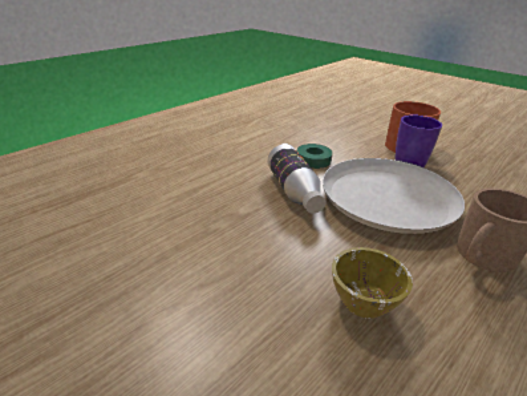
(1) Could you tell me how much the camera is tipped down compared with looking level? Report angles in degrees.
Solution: 33
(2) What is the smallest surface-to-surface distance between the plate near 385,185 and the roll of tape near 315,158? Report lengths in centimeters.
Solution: 3.2
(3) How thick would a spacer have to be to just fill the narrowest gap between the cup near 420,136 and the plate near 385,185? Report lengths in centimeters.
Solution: 1.1
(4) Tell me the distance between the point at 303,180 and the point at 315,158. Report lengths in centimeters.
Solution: 13.6
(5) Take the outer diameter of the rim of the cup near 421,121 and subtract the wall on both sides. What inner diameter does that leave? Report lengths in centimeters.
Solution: 6.0
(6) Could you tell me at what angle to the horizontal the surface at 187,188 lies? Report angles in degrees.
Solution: 0
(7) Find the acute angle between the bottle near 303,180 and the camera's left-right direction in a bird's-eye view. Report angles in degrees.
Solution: 74
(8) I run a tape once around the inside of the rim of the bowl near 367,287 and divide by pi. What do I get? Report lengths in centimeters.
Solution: 7.2
